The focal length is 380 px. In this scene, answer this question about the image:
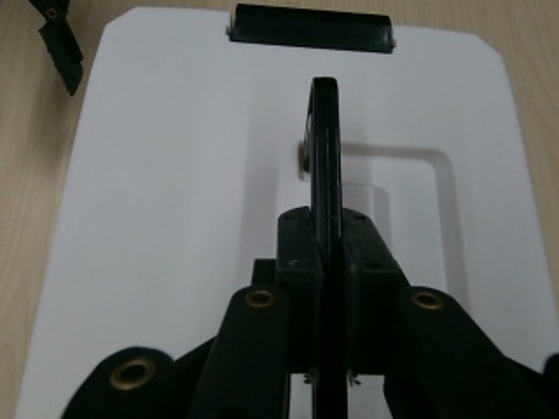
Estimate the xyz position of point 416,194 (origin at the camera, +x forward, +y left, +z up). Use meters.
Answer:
(0.141, -0.051, 0.006)

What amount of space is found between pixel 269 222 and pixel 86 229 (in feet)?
0.179

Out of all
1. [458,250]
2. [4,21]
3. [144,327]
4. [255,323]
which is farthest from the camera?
[4,21]

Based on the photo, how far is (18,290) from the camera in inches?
10.38

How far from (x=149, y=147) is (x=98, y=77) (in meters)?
0.035

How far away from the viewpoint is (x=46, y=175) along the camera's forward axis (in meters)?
0.289

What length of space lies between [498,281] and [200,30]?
0.464ft

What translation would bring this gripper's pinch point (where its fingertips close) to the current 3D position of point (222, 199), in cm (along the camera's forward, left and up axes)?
(1.0, 2.8, 1.0)

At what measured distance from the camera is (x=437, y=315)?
0.065 m

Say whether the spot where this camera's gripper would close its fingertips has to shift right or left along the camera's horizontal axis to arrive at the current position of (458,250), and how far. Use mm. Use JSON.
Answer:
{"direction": "right", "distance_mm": 51}

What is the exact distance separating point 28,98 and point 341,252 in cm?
32.5

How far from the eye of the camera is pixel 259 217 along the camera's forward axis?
0.122 metres

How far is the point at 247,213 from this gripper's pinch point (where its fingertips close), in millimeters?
23

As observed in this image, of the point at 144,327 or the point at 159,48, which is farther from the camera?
the point at 159,48

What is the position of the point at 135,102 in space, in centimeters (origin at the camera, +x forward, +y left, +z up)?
(13.3, 5.1, 3.8)

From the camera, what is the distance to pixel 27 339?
0.837ft

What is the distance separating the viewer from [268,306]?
0.224ft

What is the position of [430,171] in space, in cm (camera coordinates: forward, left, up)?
(14.5, -5.8, 1.4)

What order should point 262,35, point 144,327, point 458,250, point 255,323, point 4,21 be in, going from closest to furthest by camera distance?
1. point 255,323
2. point 144,327
3. point 458,250
4. point 262,35
5. point 4,21

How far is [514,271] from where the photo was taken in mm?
123

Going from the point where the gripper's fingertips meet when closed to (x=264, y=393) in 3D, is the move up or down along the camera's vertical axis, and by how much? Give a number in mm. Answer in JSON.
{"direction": "down", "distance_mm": 18}

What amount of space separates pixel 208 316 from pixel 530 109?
1.188 ft

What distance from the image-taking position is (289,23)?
0.146 meters

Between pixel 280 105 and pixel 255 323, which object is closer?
pixel 255 323

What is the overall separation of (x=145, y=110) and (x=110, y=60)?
0.027 m

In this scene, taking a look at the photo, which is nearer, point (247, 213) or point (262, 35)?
point (247, 213)

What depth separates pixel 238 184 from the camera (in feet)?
0.412
